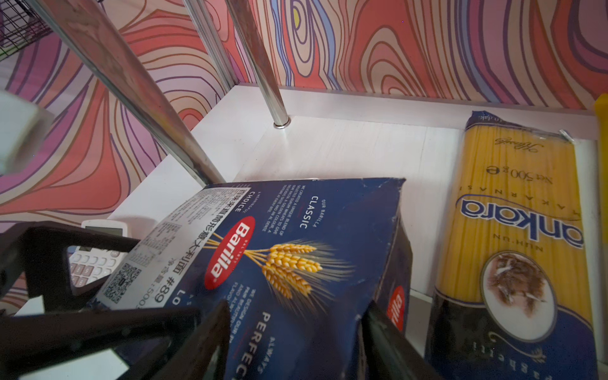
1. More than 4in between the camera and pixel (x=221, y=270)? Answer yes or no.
Yes
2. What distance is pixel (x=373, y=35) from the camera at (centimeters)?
40.0cm, roughly.
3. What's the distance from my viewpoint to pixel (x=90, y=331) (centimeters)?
Close to 8.3cm.
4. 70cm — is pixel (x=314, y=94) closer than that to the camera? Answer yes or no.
Yes
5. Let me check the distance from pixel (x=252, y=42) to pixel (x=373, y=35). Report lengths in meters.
Roughly 0.251m.
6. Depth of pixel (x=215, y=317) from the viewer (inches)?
Depth: 3.2in.
